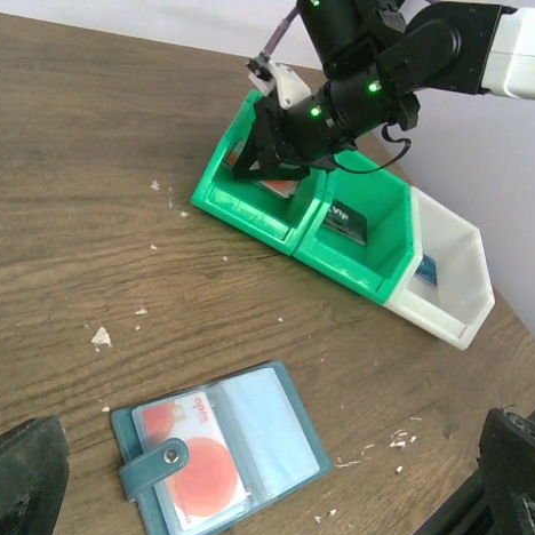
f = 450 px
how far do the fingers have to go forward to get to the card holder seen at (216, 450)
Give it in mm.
About 177 mm, forward only.
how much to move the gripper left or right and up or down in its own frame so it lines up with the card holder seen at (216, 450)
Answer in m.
Move the gripper 0.041 m left and 0.186 m down.
